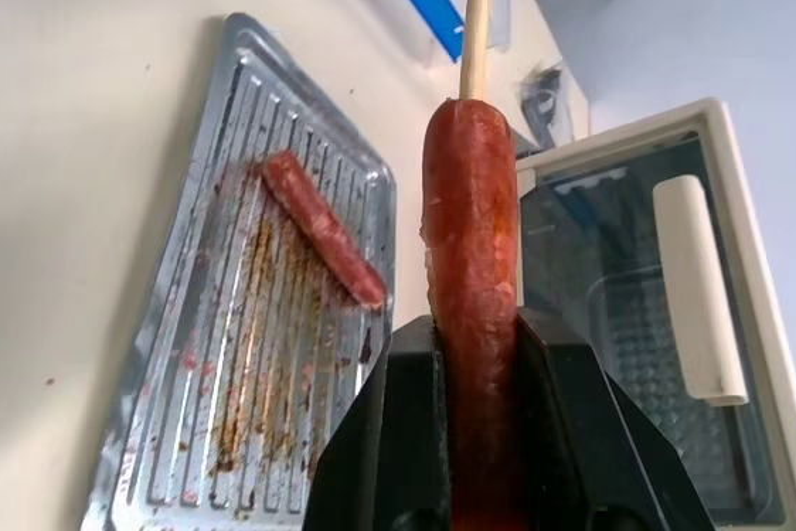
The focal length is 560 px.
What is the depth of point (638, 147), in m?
0.38
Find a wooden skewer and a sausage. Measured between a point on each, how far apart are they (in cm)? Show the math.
Wooden skewer: at (472, 89), depth ≈ 10.4 cm
Sausage: at (283, 174), depth ≈ 24.0 cm
Difference across the image ≈ 7.4 cm
Depth difference = 24.0 - 10.4 = 13.6 cm
Total distance = sqrt(difference across the image^2 + depth difference^2) = sqrt(7.4^2 + 13.6^2) = 15.5 cm
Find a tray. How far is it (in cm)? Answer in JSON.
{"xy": [255, 351], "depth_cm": 22.9}
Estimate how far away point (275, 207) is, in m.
0.25
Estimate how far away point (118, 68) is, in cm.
20.8
